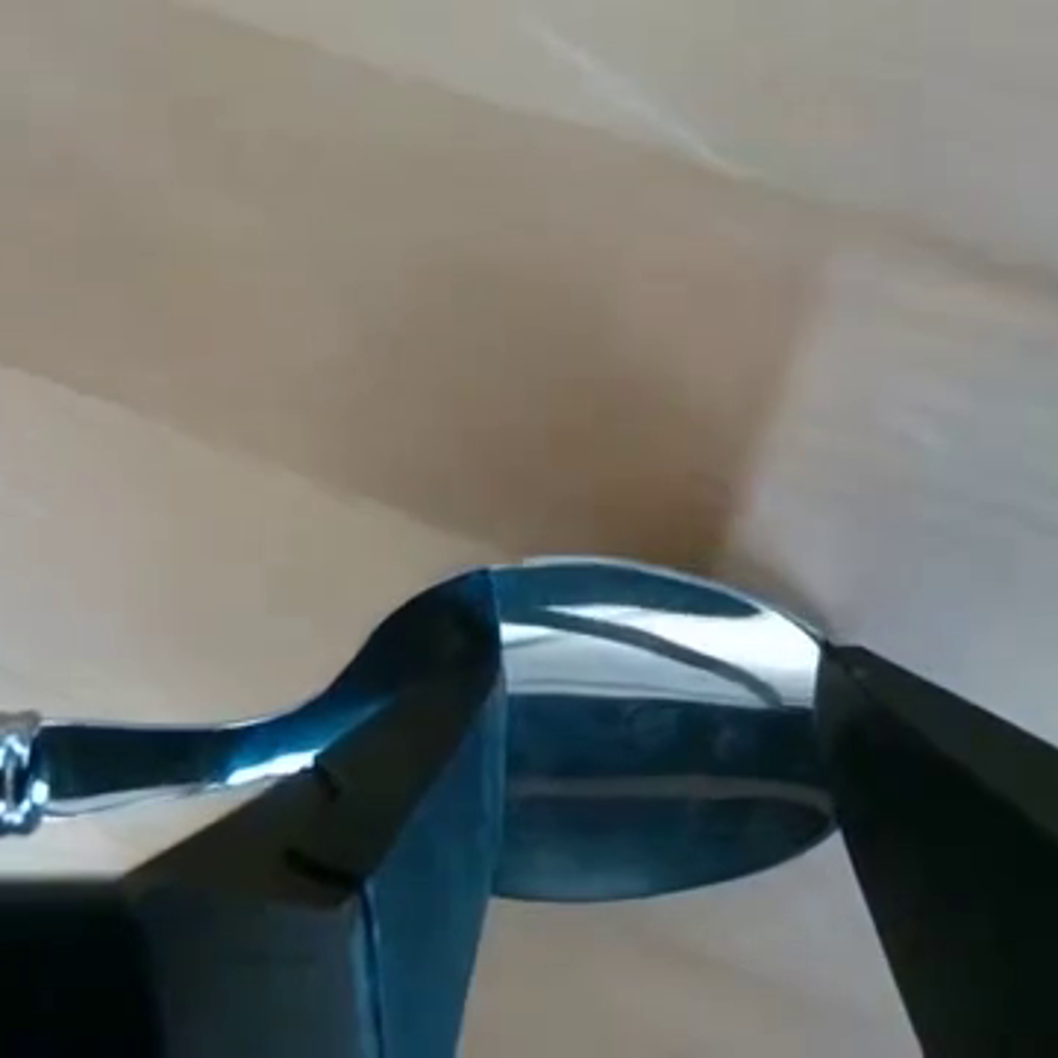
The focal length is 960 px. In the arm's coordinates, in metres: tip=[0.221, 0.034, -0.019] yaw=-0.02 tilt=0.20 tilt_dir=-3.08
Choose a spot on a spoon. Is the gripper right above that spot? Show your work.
Spoon: at (624, 721)
Spot straight below the gripper: (681, 684)
Gap right in the image ≈ -0.005 m
Gap up in the image ≈ 0.000 m
Image right, in the arm's axes = (cos(yaw), sin(yaw)) = (cos(-0.02), sin(-0.02)) = (1.000, -0.020)
Image up, in the arm's axes = (-sin(yaw), cos(yaw)) = (0.020, 1.000)
Move = gap right × image right + gap up × image up = -0.005 × (1.000, -0.020) + 0.000 × (0.020, 1.000) = (-0.005, 0.000) m
New position = tip + move = (0.221, 0.034) + (-0.005, 0.000) = (0.216, 0.034) m
Length of the move = √((-0.005)² + 0.000²) = 0.005 m
Lined up (within 0.02 m)? 0.005 < 0.02, so yes
